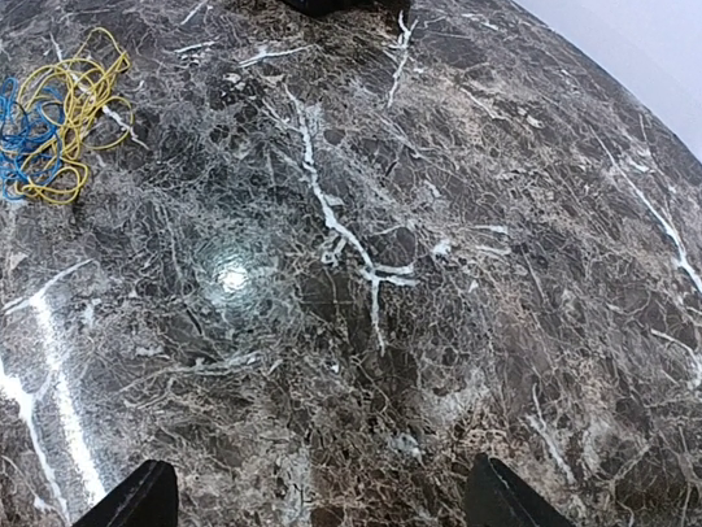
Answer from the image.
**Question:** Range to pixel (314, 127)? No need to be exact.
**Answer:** Roughly 32 cm

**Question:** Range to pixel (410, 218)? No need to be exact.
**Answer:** Roughly 28 cm

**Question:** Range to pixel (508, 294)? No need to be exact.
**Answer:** Roughly 26 cm

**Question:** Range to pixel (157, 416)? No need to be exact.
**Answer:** Roughly 21 cm

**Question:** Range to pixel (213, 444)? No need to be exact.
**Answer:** Roughly 20 cm

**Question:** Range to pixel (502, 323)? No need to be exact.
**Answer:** Roughly 25 cm

